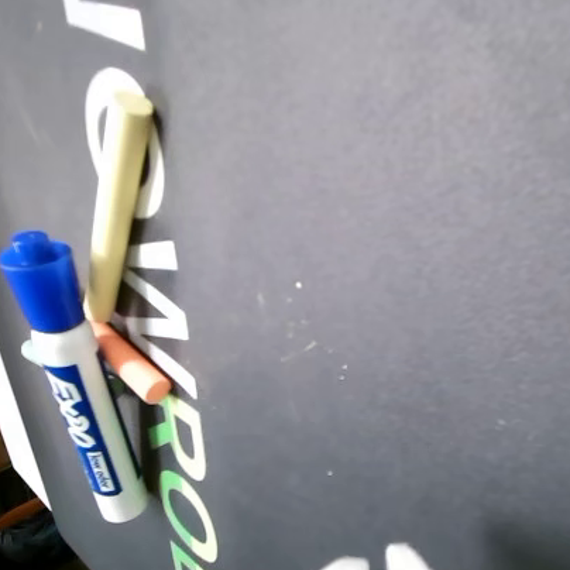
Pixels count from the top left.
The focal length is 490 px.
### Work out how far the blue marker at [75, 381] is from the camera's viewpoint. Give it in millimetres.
Approximately 156 millimetres.

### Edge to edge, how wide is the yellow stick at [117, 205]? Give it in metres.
Approximately 0.010 metres.

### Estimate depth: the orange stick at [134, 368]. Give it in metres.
Approximately 0.160 metres.

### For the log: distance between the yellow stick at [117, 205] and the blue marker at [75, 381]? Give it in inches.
Approximately 2.4 inches.

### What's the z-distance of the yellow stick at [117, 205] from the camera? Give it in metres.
Approximately 0.132 metres.

